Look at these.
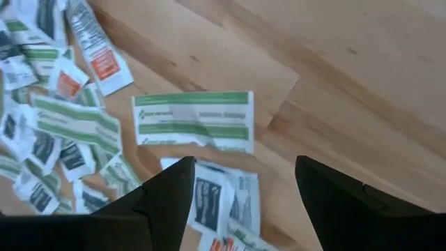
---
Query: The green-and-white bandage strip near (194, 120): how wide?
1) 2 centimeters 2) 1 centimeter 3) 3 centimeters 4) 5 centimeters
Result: 3
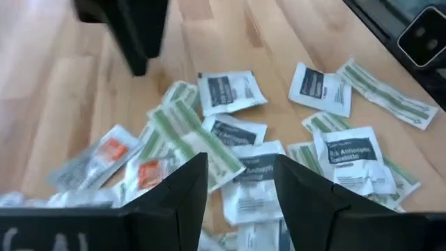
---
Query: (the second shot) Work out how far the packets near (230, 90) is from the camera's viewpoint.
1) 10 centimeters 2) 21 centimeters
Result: 2
